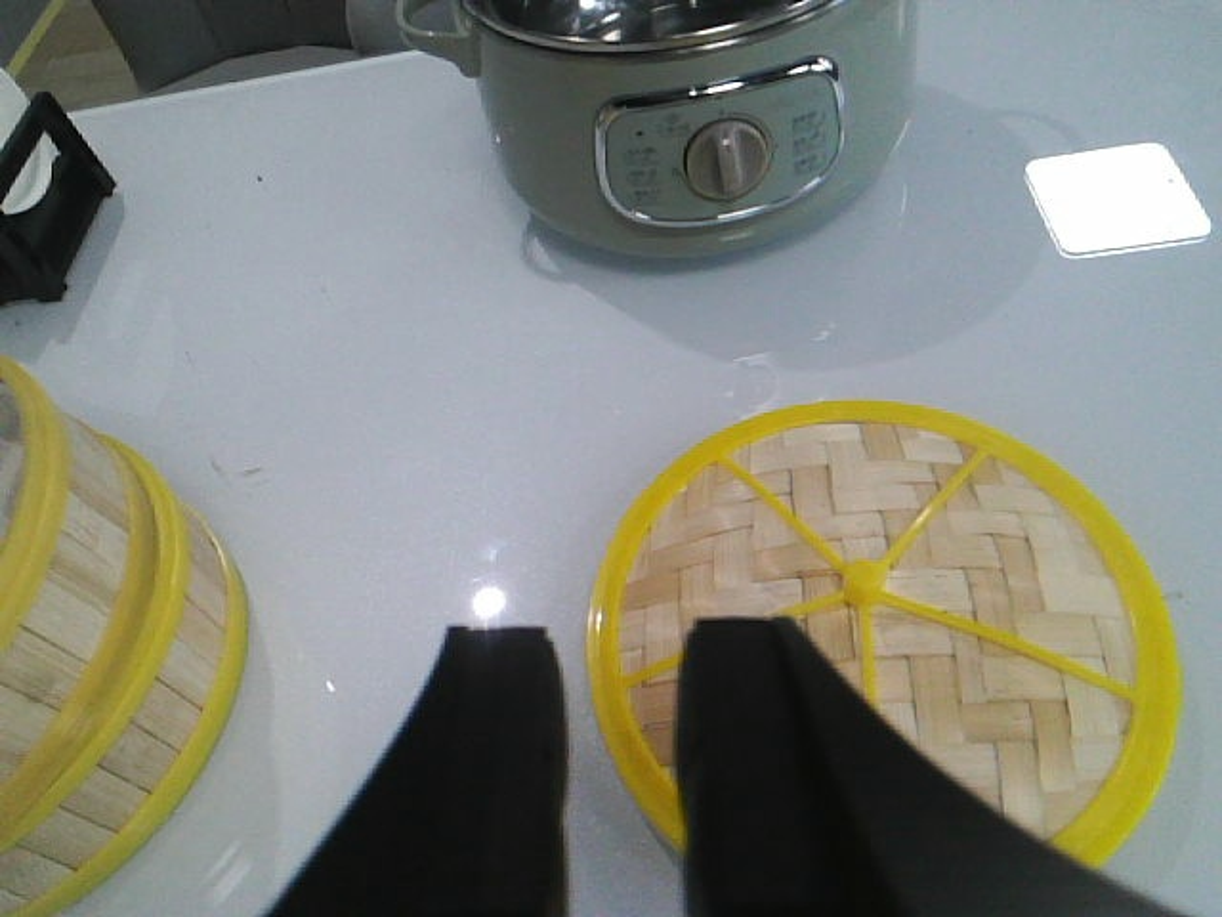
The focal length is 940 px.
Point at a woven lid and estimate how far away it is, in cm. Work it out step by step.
Location: (961, 577)
Edge pixels: (593, 614), (1171, 640)
Apparent span = sqrt((1171 - 593)^2 + (640 - 614)^2) = 579 px
Physical span ≈ 21.6 cm
Depth = focal length * physical span / apparent span = 940 * 21.6 / 579 = 35.1 cm
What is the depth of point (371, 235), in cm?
60.0
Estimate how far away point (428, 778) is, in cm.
8.5
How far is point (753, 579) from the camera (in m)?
0.371
